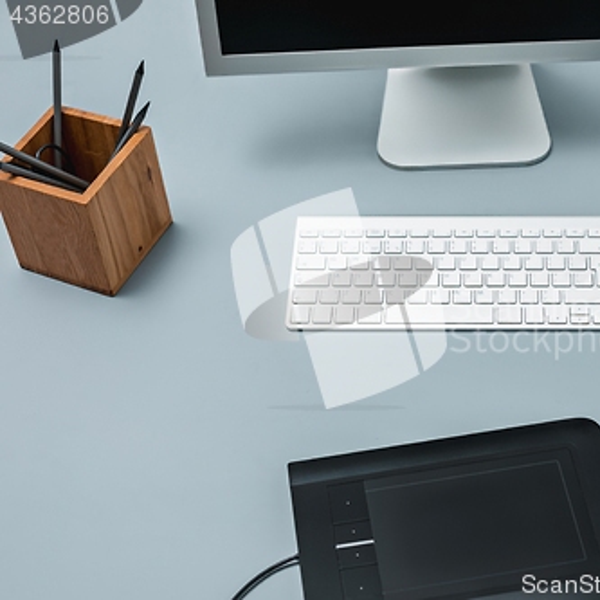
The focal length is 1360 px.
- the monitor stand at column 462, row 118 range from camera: 132.6cm.
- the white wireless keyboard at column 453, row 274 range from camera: 119.7cm.
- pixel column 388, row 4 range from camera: 123.4cm.
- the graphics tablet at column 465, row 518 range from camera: 104.4cm.
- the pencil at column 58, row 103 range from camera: 119.3cm.
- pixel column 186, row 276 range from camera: 121.6cm.
